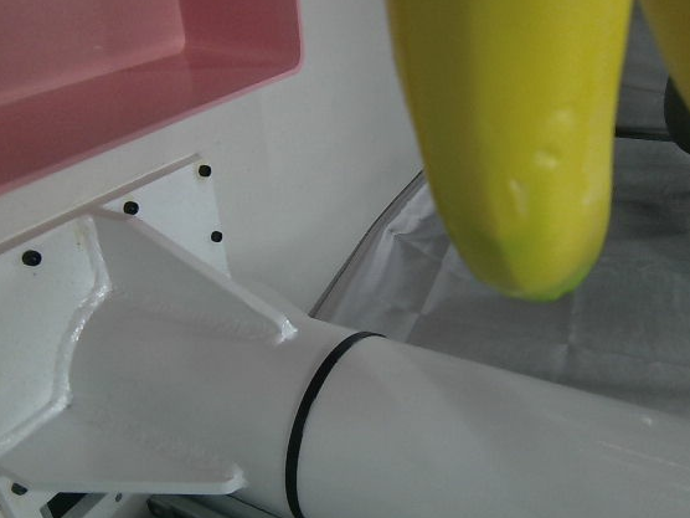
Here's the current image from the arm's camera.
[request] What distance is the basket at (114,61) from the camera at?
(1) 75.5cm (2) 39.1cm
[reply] 2
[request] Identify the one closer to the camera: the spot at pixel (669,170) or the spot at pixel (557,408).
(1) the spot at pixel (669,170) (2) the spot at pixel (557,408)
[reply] 2
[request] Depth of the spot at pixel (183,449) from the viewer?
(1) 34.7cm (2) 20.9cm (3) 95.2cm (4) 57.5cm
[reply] 1
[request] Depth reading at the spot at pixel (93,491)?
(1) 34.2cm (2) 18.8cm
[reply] 1
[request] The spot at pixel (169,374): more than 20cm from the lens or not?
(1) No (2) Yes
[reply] 2
